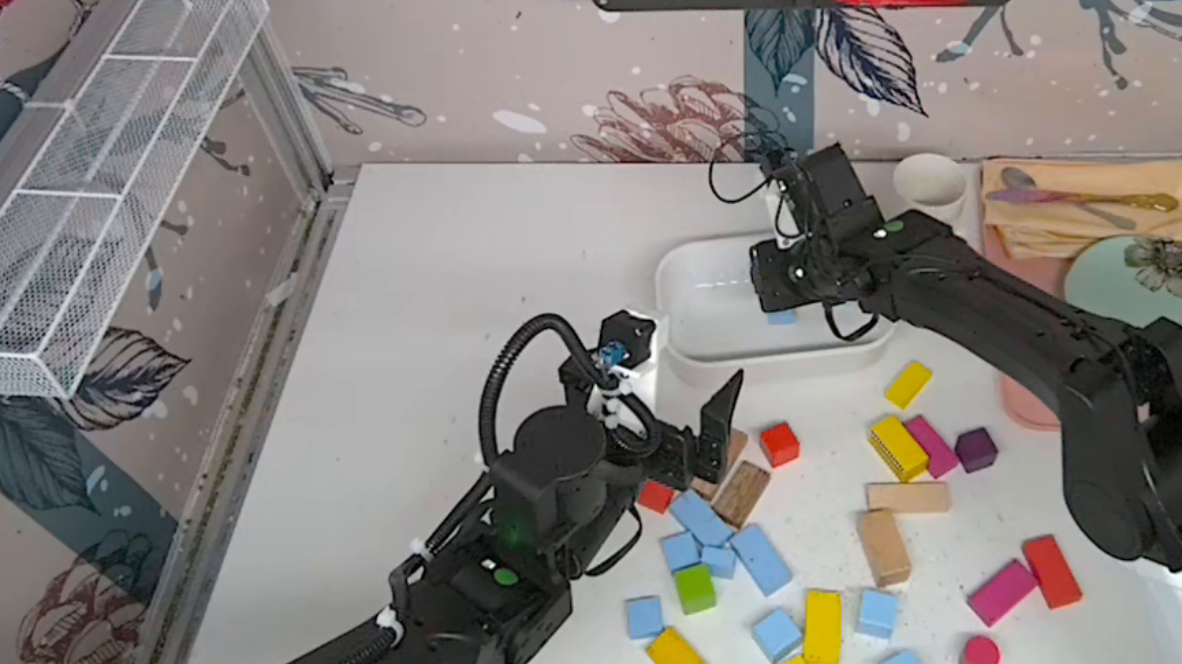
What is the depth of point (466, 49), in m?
1.15
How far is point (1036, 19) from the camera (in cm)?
112.0
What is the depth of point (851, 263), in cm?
75.6
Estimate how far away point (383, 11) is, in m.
1.09
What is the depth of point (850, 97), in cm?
120.4
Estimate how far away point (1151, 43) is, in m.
1.14
